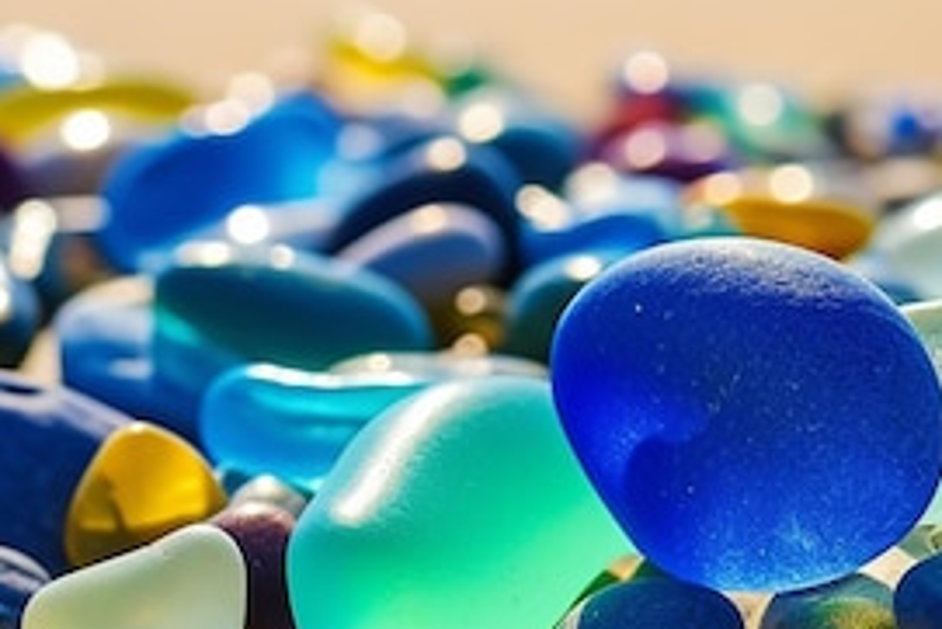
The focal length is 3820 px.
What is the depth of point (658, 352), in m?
0.265
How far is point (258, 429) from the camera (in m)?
0.311
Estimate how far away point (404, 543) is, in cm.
27.2
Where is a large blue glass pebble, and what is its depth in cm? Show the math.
Pixel: (749, 411)
Edges: (561, 321), (929, 502)
Size in pixels = sqrt((929 - 561)**2 + (502 - 321)**2) = 410 px
Physical size ~ 2.8 cm
Depth = focal length * physical size / size in pixels = 3820 * 2.8 / 410 = 26.1 cm
